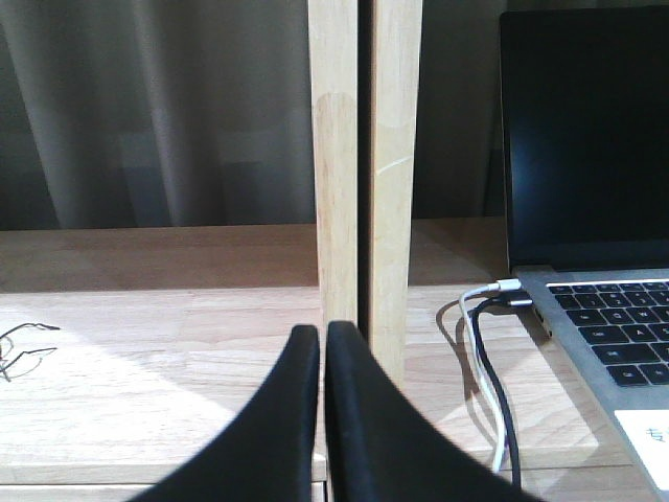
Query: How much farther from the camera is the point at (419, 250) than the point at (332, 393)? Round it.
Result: about 0.41 m
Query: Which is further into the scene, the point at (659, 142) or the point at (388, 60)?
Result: the point at (659, 142)
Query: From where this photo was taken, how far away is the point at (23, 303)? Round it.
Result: about 0.44 m
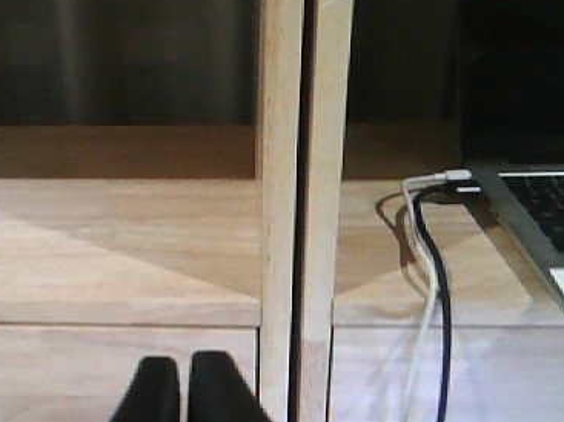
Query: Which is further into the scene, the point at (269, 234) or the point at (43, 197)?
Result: the point at (43, 197)
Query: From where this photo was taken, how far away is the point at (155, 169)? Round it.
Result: about 0.62 m
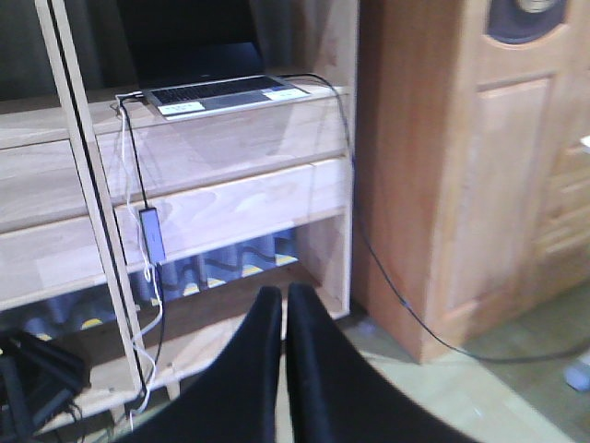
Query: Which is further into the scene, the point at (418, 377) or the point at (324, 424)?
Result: the point at (418, 377)
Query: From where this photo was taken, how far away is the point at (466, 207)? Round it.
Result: about 1.12 m
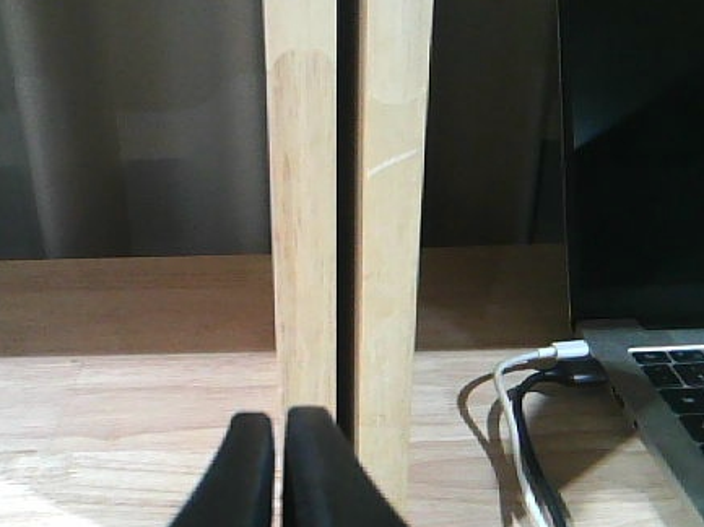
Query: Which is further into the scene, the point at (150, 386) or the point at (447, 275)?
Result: the point at (447, 275)
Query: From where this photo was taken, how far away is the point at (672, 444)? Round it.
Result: about 0.36 m
